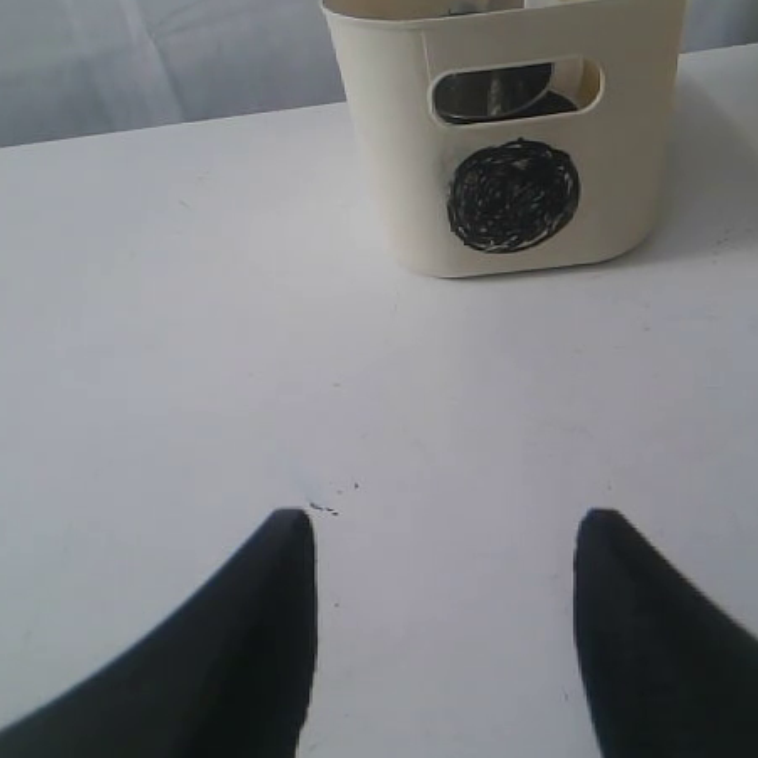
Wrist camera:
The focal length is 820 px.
Q1. Would the circle bin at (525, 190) remain out ahead of the end effector after it moves 14 centimeters forward? (yes/no)
A1. Yes

Q2. how far to strafe and how far to raise or lower to aim at the circle bin
Use cm.
A2. Right 4.3 centimeters / up 0.1 centimeters

